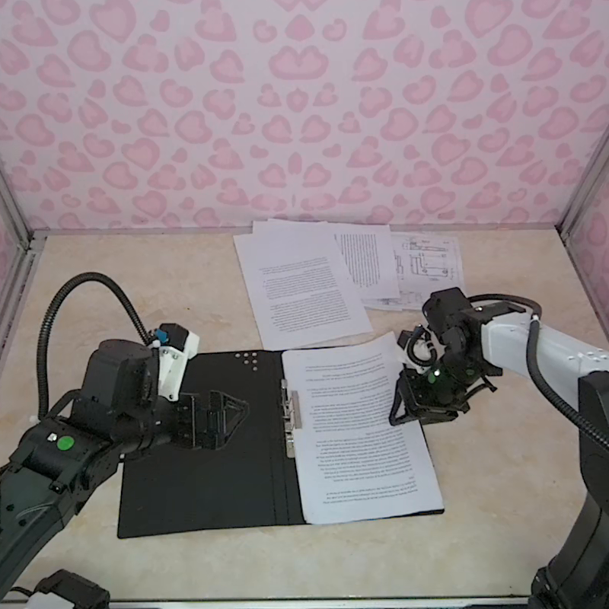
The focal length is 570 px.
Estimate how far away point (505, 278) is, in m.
1.16
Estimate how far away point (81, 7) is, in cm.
90.9
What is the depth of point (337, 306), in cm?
109.8
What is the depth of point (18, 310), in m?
1.13
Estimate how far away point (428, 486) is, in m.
0.86
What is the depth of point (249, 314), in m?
1.10
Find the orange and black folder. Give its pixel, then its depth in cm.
(248, 481), 88.4 cm
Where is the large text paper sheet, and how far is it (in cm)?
(302, 291), 112.1 cm
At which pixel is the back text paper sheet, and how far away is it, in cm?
(368, 250), 118.9 cm
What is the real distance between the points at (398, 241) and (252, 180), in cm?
33.7
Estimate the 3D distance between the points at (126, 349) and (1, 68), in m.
0.65
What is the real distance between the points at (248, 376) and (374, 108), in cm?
54.1
